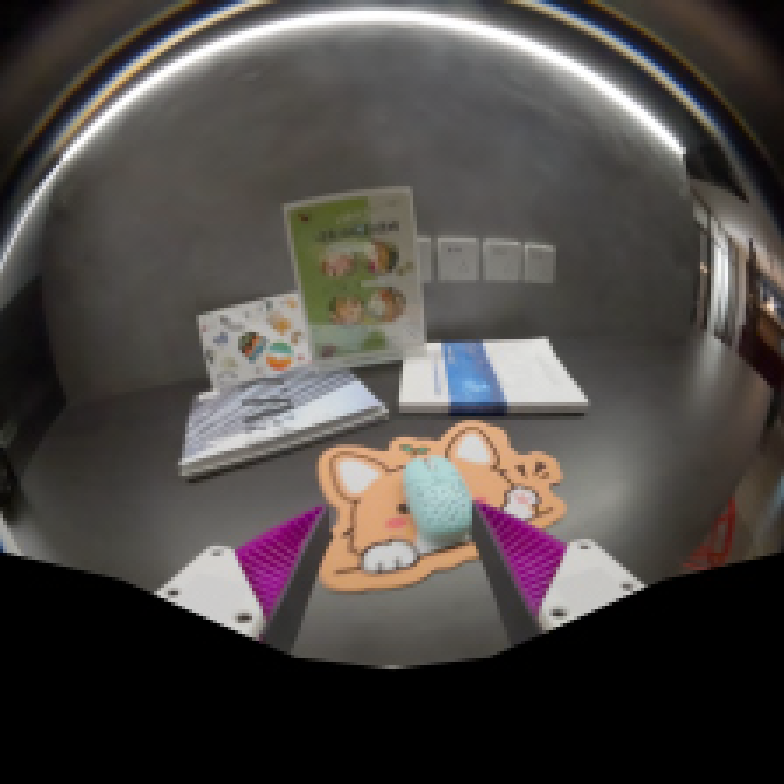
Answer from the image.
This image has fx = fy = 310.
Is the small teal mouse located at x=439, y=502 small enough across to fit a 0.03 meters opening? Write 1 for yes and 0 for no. 0
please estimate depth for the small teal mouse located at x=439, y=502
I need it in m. The camera is 0.260 meters from the small teal mouse located at x=439, y=502.
